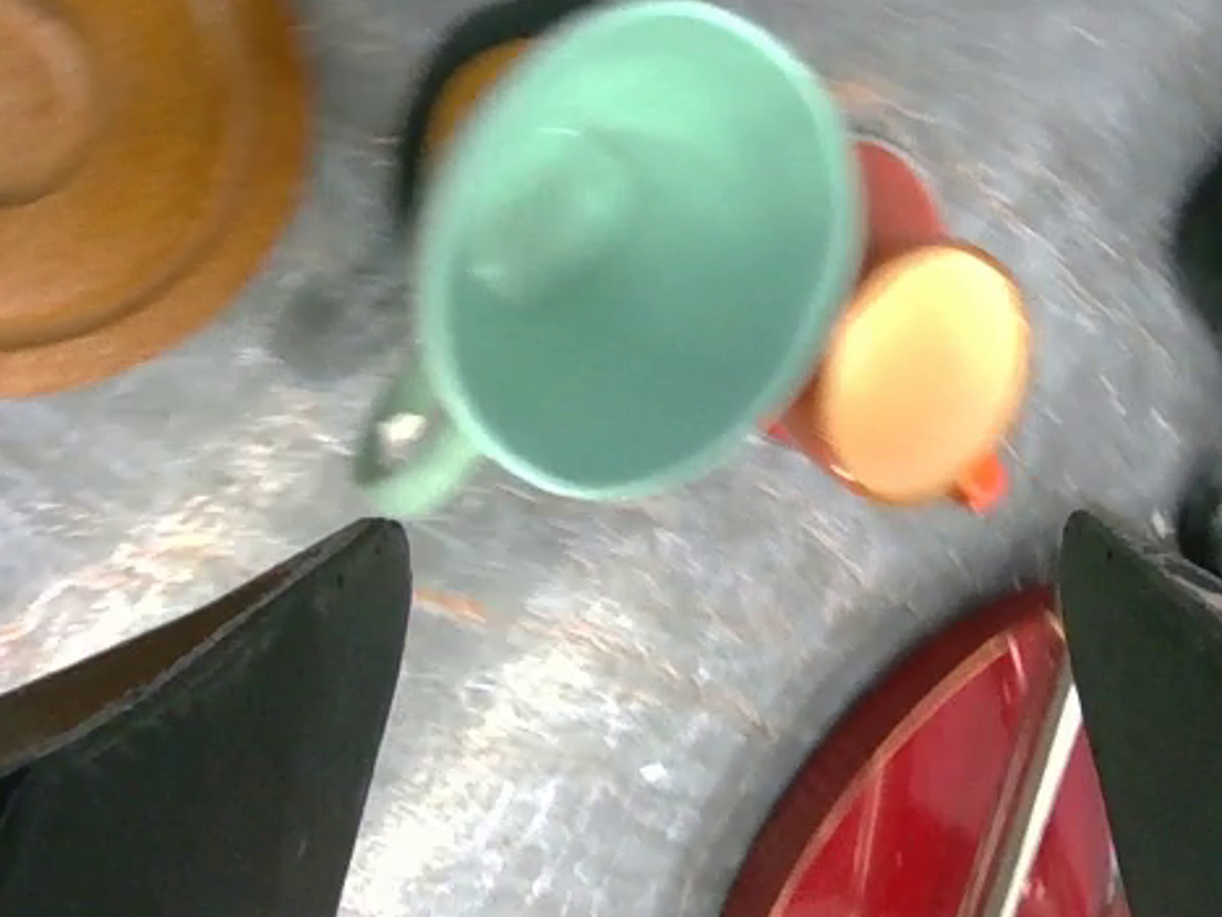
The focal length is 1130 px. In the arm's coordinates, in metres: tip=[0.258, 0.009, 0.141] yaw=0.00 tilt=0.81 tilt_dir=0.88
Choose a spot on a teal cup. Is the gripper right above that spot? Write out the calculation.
Teal cup: pixel (646, 197)
Going straight down, the gripper lands at: (503, 399)
Gap right in the image ≈ 0.054 m
Gap up in the image ≈ 0.030 m
Image right, in the arm's axes = (cos(yaw), sin(yaw)) = (cos(0.00), sin(0.00)) = (1.000, 0.000)
Image up, in the arm's axes = (-sin(yaw), cos(yaw)) = (0.000, 1.000)
Move = gap right * image right + gap up * image up = 0.054 * (1.000, 0.000) + 0.030 * (0.000, 1.000) = (0.054, 0.030) m
New position = tip + move = (0.258, 0.009) + (0.054, 0.030) = (0.312, 0.039) m
Distance to move = sqrt(0.054^2 + 0.030^2) = 0.062 m
Lined up (within 0.02 m)? 0.062 >= 0.02, so no
